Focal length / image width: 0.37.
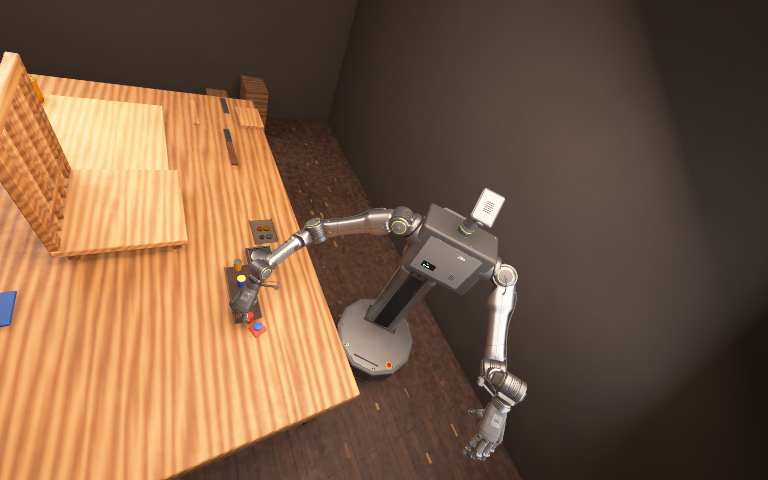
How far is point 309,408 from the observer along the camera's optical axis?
131.0 centimetres

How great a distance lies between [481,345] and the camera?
2.38 metres

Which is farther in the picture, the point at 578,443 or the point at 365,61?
the point at 365,61

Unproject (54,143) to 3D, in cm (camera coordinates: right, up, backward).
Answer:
(-147.4, 43.2, -135.9)

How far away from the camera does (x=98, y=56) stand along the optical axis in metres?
2.79

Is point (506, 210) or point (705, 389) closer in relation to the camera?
point (705, 389)

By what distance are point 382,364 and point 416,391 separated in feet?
1.52

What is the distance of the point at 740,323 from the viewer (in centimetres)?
122.1

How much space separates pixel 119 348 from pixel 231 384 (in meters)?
0.45

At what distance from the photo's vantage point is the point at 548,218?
182.4cm

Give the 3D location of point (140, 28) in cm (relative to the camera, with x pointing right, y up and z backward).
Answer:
(-221.0, 192.0, -275.7)

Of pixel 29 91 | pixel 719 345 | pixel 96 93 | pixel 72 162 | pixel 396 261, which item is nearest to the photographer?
pixel 29 91

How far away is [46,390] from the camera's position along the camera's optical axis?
1.06 metres

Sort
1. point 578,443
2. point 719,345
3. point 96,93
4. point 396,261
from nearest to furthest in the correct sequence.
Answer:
point 719,345
point 578,443
point 96,93
point 396,261

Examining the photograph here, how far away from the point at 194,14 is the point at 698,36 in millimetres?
3670

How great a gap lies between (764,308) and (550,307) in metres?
0.85

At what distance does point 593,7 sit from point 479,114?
2.574 ft

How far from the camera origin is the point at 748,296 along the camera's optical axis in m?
1.20

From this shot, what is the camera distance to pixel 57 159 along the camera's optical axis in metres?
1.38

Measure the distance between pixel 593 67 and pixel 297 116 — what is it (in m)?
3.46

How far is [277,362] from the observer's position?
1.38 metres

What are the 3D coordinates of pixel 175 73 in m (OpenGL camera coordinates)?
(-2.150, 1.717, -3.132)

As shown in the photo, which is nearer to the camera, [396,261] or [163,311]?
[163,311]
